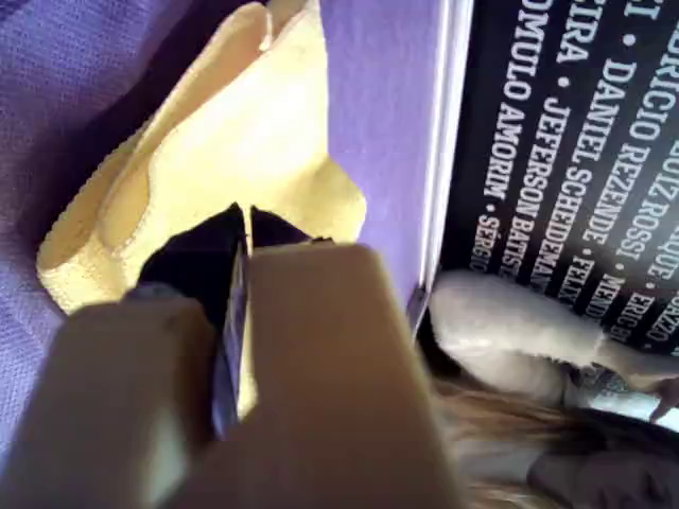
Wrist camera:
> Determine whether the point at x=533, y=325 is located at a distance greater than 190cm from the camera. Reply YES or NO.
NO
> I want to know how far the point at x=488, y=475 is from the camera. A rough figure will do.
approx. 92cm
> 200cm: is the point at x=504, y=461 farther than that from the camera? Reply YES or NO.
NO
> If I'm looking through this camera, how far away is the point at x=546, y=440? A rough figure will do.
approx. 90cm
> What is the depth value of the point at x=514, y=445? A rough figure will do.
approx. 91cm
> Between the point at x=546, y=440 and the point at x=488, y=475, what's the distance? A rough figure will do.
approx. 11cm
